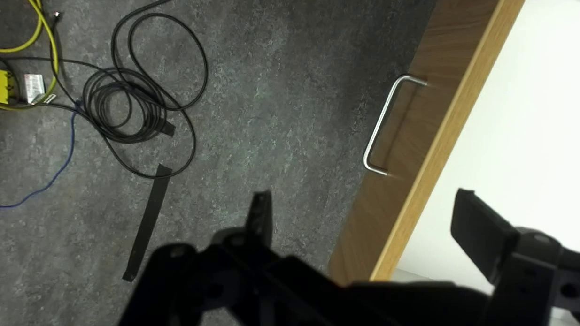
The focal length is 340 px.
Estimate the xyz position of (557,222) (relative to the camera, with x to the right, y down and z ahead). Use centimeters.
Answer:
(32.5, 7.2, 41.6)

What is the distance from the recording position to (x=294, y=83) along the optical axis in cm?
109.1

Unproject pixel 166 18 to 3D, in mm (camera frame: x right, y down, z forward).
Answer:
(-373, -438, 1050)

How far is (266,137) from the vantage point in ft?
3.758

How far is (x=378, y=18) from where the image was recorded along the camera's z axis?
1.027m

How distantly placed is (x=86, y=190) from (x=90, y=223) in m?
0.126

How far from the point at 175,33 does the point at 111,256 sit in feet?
2.788

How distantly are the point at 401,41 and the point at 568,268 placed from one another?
104.9cm

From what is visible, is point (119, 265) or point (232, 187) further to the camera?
point (119, 265)

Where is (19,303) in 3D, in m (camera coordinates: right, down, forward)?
(-1.064, 0.552, 1.374)

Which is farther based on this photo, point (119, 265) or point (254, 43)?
point (119, 265)

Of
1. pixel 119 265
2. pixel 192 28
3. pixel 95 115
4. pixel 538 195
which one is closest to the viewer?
pixel 538 195

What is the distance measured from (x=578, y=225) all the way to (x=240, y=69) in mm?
918

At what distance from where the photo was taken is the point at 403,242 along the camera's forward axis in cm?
31.4

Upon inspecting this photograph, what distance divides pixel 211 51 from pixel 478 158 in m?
0.887

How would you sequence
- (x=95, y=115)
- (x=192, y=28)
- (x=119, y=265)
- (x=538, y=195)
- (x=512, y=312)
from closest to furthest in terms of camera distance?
(x=512, y=312)
(x=538, y=195)
(x=192, y=28)
(x=95, y=115)
(x=119, y=265)

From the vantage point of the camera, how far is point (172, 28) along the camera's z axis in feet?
3.471

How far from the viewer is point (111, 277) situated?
1328 millimetres

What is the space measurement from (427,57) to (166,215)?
1099 mm

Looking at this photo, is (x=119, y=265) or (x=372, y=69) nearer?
(x=372, y=69)

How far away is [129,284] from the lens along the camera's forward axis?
1333 mm

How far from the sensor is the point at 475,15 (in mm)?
288

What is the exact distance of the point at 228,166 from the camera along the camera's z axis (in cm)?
118.0
